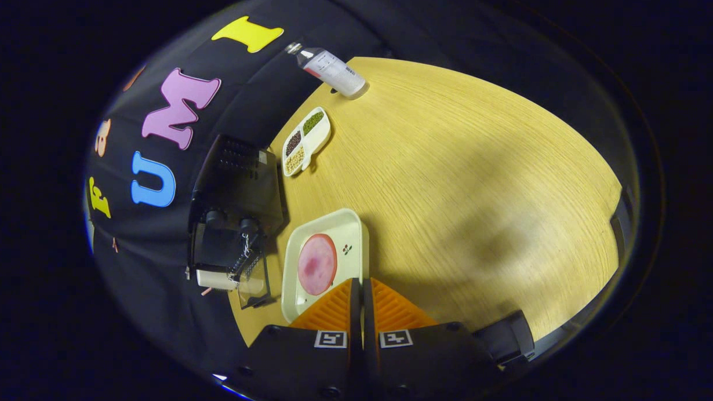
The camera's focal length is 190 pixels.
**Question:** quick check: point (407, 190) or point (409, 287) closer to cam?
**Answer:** It looks like point (409, 287) is nearer.

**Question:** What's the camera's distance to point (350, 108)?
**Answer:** Approximately 13.4 in.

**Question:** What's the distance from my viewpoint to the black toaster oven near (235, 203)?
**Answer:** That's 10.7 in.

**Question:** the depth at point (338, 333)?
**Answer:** 2.5 in.

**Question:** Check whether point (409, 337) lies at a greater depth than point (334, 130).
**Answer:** nope

